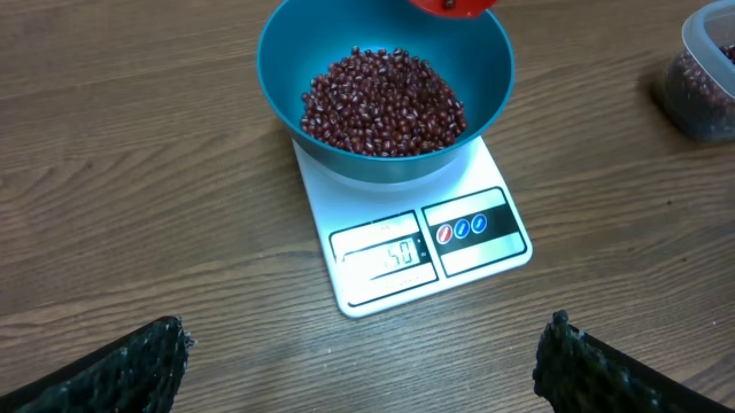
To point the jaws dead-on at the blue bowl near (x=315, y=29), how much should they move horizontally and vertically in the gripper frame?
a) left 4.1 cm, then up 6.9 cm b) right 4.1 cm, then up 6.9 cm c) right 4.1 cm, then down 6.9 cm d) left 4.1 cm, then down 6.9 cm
a)
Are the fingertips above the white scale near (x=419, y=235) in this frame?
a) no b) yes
a)
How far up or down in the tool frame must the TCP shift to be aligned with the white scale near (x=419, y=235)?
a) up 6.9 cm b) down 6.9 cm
b)
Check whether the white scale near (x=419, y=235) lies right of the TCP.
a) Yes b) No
a)
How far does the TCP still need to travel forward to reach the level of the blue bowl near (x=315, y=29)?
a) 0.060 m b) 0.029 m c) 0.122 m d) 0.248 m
d)
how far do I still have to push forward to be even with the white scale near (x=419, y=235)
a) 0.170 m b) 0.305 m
a)
